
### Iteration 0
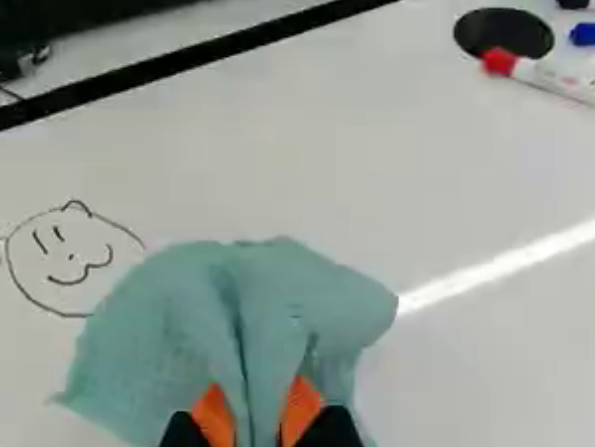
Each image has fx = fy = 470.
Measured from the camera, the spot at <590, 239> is 35.3 cm away.
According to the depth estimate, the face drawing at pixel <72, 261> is 34.0 cm from the camera.

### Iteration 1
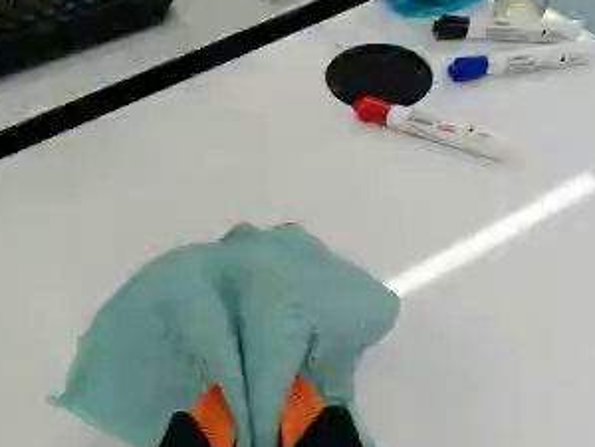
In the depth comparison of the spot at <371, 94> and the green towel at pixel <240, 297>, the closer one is the green towel at pixel <240, 297>.
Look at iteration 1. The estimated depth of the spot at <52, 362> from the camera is 27.5 cm.
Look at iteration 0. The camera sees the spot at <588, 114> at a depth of 43.4 cm.
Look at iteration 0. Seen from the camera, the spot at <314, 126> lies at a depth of 43.0 cm.
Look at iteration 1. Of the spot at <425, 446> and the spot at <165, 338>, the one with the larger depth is the spot at <425, 446>.
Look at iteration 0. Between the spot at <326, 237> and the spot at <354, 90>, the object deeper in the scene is the spot at <354, 90>.
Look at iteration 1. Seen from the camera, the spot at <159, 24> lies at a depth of 49.5 cm.
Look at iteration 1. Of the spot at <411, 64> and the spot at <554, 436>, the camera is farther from the spot at <411, 64>.
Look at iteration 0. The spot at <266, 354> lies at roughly 15.8 cm from the camera.
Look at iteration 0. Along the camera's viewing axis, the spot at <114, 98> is 45.4 cm out.
